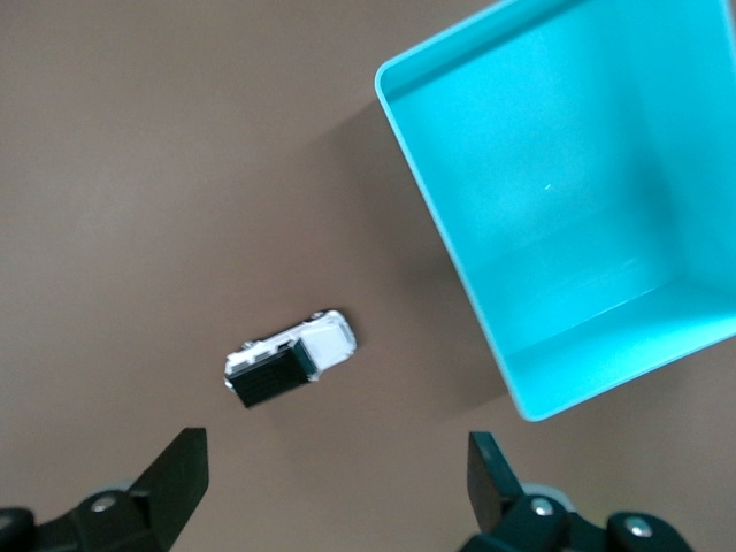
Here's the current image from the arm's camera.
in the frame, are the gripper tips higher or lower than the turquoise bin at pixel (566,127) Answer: lower
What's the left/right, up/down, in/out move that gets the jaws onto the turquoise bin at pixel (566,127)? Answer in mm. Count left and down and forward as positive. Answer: -198, -172, +274
